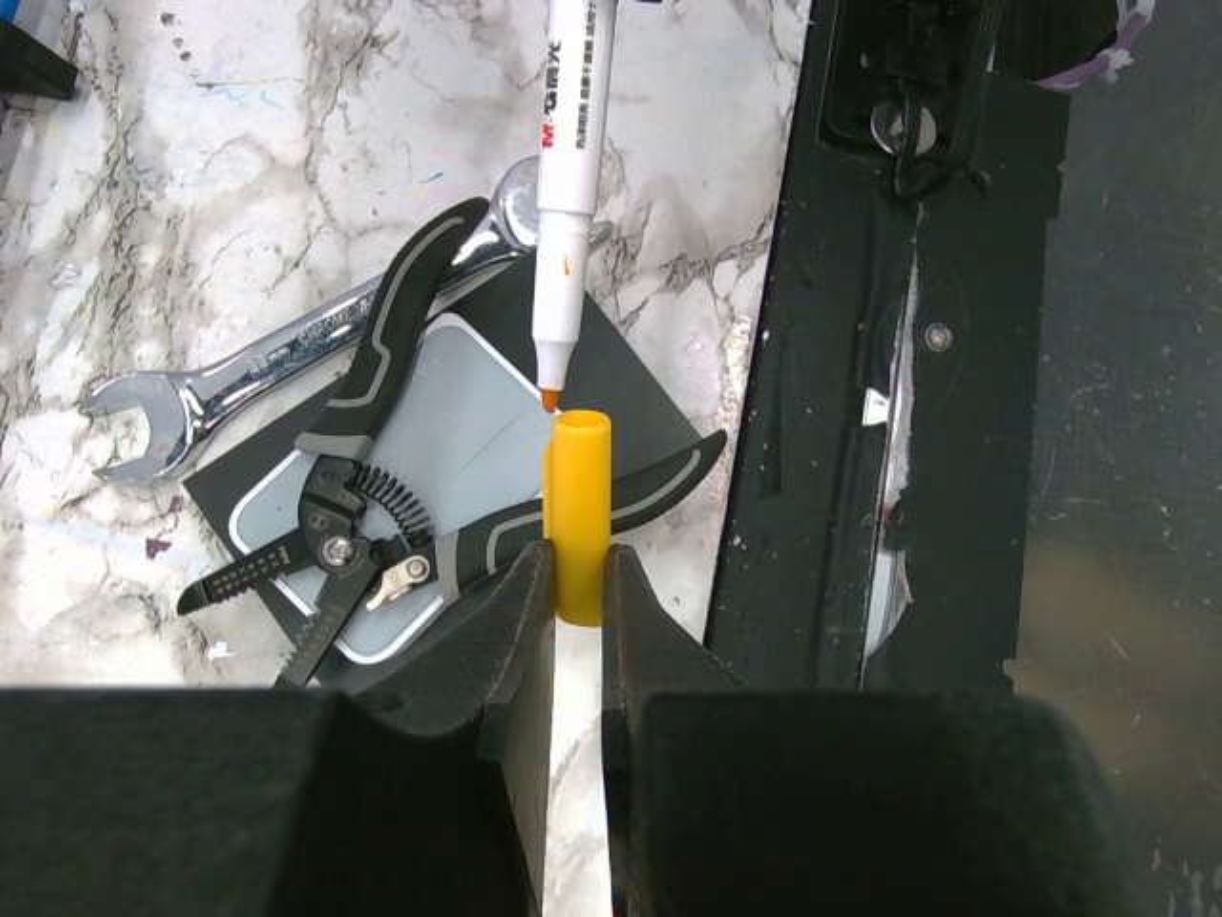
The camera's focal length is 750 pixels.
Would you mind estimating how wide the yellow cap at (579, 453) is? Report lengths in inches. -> About 0.5 inches across.
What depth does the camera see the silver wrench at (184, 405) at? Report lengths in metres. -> It's roughly 0.278 metres from the lens.
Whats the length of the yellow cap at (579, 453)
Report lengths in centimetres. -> I'd guess 4.1 centimetres.
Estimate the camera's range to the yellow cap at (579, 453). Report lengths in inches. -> 5.3 inches or so.
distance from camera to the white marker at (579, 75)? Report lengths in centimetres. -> It's about 11.1 centimetres away.
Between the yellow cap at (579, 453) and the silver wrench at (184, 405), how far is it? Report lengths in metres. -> Estimated: 0.213 metres.
